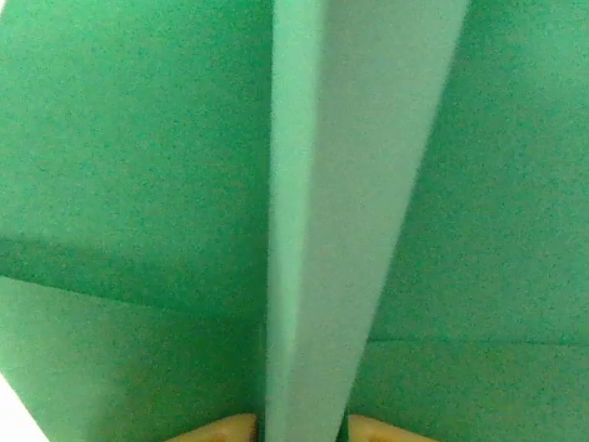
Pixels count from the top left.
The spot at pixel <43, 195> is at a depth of 7.5 centimeters.
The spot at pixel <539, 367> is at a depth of 8.0 centimeters.
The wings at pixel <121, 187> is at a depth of 7.5 centimeters.
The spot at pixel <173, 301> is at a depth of 7.7 centimeters.
